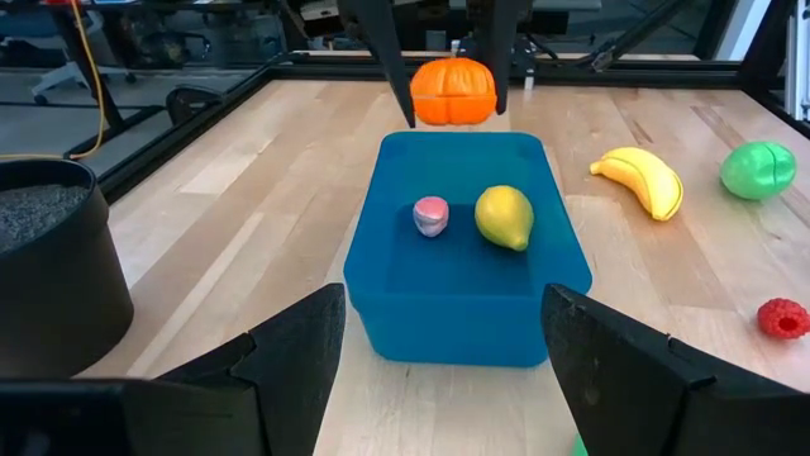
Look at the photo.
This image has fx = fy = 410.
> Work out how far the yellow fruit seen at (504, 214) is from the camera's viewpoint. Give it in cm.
29.9 cm
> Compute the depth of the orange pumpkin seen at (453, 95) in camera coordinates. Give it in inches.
9.2 in
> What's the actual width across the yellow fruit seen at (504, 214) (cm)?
4.4 cm
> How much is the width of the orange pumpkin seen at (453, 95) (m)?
0.048 m
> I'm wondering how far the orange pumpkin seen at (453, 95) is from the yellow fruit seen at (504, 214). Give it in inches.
4.0 in
